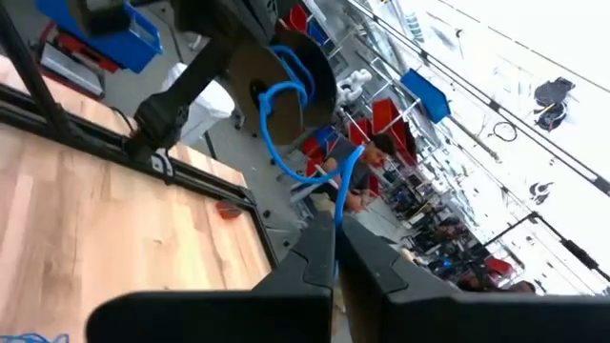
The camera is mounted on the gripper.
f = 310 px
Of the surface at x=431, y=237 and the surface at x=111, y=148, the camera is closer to the surface at x=111, y=148.
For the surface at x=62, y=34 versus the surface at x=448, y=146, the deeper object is the surface at x=448, y=146.
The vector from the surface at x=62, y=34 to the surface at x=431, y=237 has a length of 14.0 ft.
